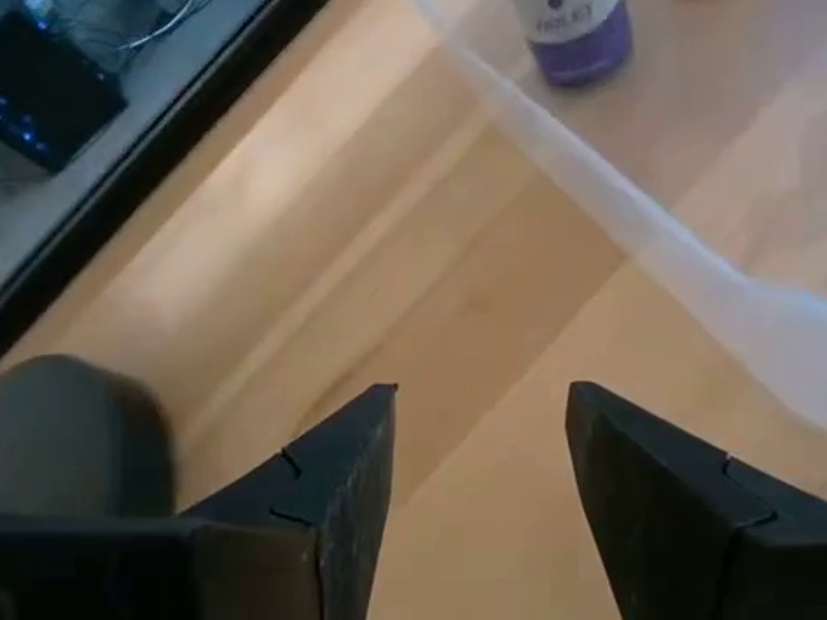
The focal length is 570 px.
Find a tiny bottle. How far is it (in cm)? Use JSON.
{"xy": [576, 20], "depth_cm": 18.6}
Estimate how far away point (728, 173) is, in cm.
17.8
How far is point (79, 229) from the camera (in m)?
0.30
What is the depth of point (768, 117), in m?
0.18
